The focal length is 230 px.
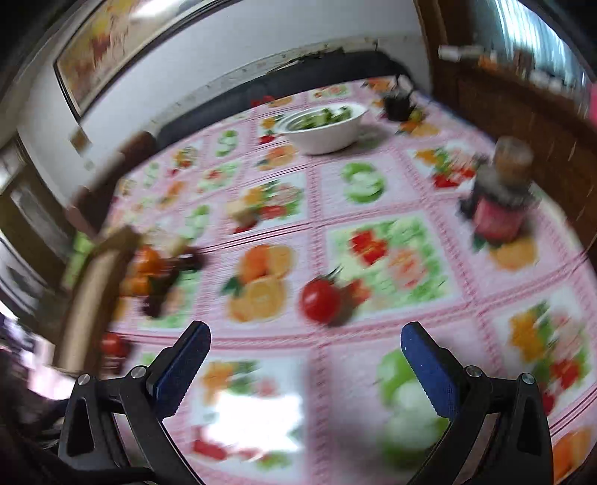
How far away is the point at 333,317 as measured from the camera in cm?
17.2

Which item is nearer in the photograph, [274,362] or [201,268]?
[274,362]

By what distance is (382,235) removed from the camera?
20.6 centimetres

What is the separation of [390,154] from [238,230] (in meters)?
0.23

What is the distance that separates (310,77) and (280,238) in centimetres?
136.5

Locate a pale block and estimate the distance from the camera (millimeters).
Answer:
(240, 210), 261 millimeters

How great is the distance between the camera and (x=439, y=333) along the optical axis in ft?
0.44

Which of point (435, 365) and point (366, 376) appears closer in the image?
point (435, 365)

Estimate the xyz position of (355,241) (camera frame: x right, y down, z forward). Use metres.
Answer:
(0.048, -0.015, 0.211)

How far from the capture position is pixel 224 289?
224mm

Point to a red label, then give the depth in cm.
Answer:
(498, 203), 12.6 cm

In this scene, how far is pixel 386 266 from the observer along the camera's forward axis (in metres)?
0.18

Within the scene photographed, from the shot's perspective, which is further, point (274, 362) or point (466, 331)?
point (274, 362)

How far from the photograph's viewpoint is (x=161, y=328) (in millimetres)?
217

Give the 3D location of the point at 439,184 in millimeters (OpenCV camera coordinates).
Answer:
(154, -83, 220)

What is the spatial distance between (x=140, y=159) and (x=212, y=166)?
1.53 m

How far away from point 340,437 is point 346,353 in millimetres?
61

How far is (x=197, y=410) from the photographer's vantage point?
14.6cm

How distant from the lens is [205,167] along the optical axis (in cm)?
43.7
